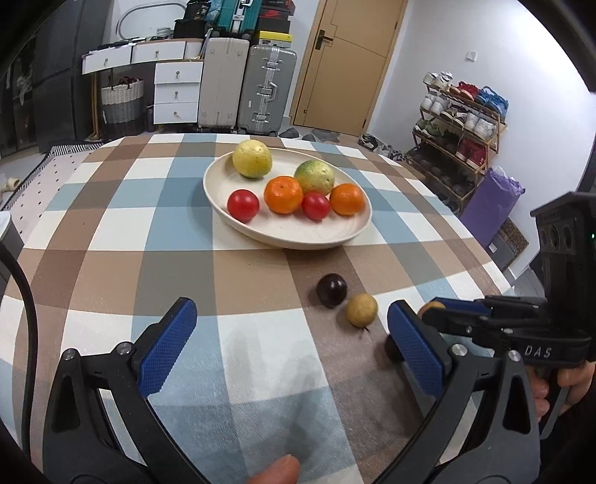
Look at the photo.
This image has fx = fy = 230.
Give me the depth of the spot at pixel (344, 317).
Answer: about 17.5 cm
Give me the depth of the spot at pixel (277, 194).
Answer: about 23.1 cm
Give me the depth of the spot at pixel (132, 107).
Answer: about 116.3 cm
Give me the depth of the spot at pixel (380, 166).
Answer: about 47.1 cm
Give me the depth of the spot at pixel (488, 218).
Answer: about 101.1 cm
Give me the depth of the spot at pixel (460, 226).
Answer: about 36.0 cm
